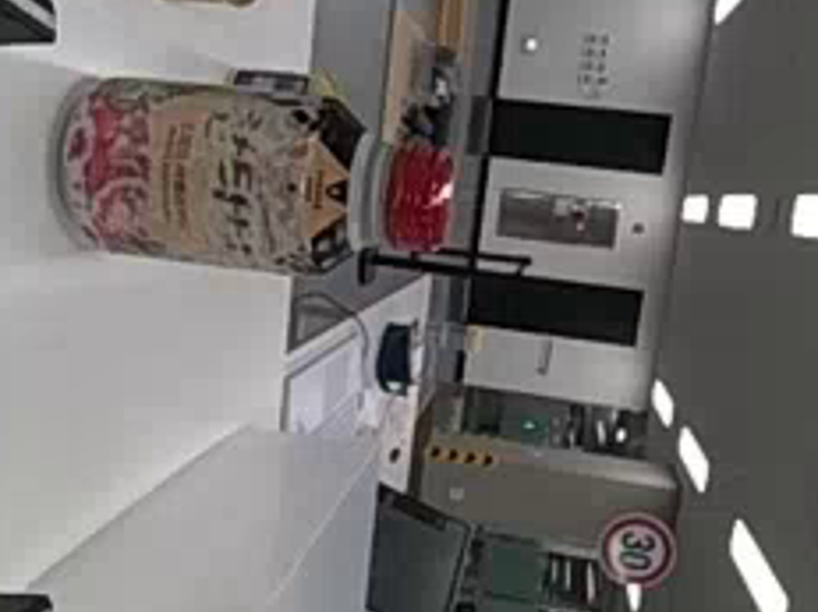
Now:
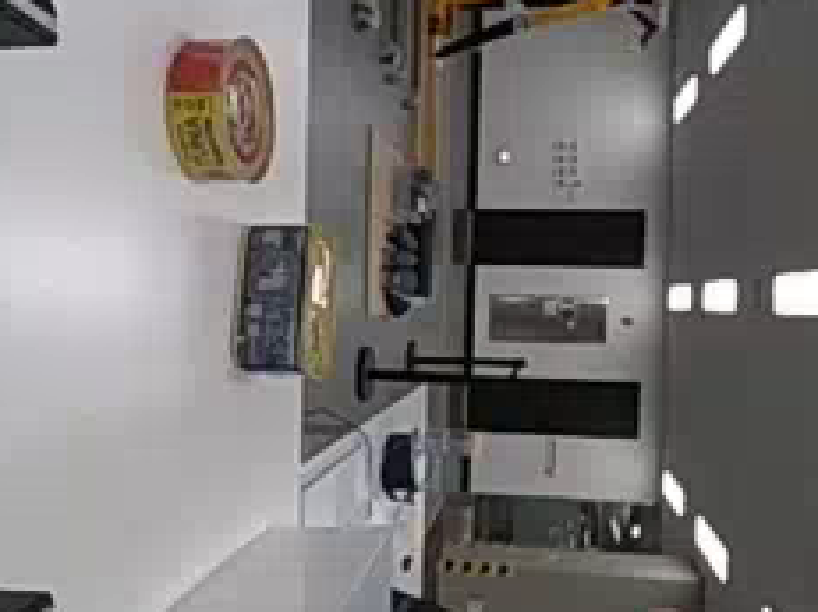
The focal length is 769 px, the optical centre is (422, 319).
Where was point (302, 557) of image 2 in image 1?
[281, 467]
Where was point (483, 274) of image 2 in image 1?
[497, 166]
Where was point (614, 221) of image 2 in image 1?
[637, 123]
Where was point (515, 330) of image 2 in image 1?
[523, 228]
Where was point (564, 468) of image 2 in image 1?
[557, 369]
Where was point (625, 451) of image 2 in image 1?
[619, 357]
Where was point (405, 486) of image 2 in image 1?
[399, 379]
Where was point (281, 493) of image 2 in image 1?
[261, 388]
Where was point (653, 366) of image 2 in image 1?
[658, 275]
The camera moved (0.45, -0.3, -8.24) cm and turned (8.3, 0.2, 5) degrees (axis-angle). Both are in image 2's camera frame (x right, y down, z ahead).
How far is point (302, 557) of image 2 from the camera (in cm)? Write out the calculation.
Same point in image 1: (281, 467)
Lens distortion: small
Without the rotation = (281, 467) rotated by (-8.3, -0.2, -5) degrees = (291, 599)
Disparity in y = 599 - 557 = 42 px
Pixels from centre = 599 - 319 = 280 px
Depth = (focal length × move down - pixels from centre × move ahead) / disparity = (769 × (-0.3) - 280 × (-8.24)) / 42 = (-230.7 - (-2307.2)) / 42 = 2076.5 / 42 = 49.4 cm
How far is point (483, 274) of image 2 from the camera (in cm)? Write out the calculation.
Same point in image 1: (497, 166)
Lens distortion: small
Without the rotation = (497, 166) rotated by (-8.3, -0.2, -5) degrees = (484, 274)
Disparity in x = 484 - 483 = 1 px, too small to triangulate
Depth ≈ 1071.6 cm
